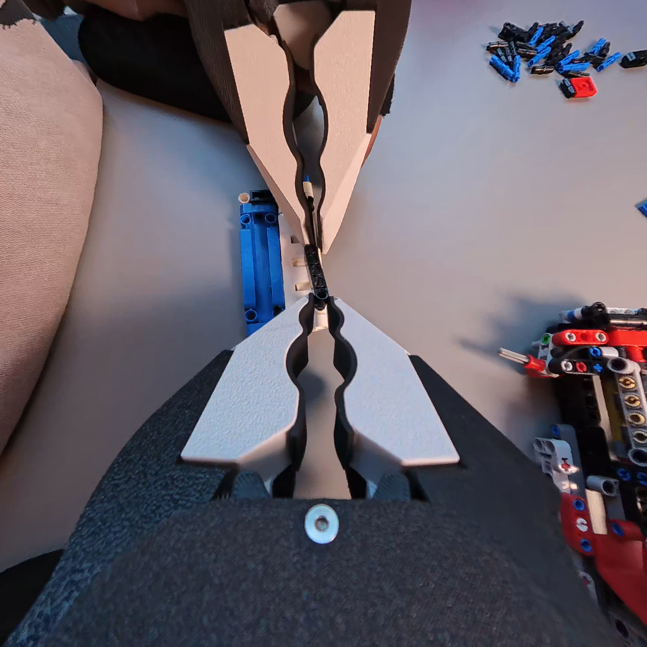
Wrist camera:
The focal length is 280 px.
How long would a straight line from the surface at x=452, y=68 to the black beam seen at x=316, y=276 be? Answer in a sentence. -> The estimated distance from the black beam seen at x=316, y=276 to the surface at x=452, y=68 is 0.232 meters.
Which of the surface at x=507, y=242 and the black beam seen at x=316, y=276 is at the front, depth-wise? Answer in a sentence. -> Of the surface at x=507, y=242 and the black beam seen at x=316, y=276, nearest the camera position is the black beam seen at x=316, y=276.
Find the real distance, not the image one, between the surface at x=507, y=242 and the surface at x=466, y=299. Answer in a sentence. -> The real-world distance between the surface at x=507, y=242 and the surface at x=466, y=299 is approximately 0.053 meters.
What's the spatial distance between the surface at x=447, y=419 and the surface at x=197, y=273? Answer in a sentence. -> The straight-line distance between the surface at x=447, y=419 and the surface at x=197, y=273 is 0.166 meters.
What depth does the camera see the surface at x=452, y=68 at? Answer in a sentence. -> In this image, the depth of the surface at x=452, y=68 is roughly 0.236 meters.
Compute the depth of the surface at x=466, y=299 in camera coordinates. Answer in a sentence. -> The distance between the lens and the surface at x=466, y=299 is 0.182 meters.
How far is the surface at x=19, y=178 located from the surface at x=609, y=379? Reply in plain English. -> Straight-line distance, the surface at x=19, y=178 to the surface at x=609, y=379: 0.329 meters.
